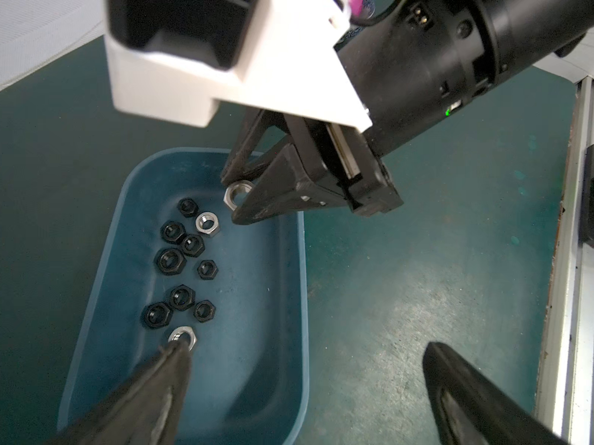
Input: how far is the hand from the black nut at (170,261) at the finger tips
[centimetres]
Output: 21.7 centimetres
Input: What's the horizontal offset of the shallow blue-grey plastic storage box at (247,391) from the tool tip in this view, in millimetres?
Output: 54 millimetres to the left
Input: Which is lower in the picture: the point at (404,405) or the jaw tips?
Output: the point at (404,405)
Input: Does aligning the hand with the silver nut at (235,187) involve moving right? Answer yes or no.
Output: no
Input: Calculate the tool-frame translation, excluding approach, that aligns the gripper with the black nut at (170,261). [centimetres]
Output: 14.1 centimetres to the left, 6.9 centimetres down
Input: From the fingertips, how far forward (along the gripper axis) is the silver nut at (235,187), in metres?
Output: 0.105 metres
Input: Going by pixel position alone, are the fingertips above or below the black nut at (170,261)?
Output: below
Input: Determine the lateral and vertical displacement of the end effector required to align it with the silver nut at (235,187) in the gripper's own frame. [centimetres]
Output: 5.1 centimetres to the left, 2.5 centimetres up
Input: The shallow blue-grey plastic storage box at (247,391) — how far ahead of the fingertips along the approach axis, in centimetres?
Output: 7.3 centimetres
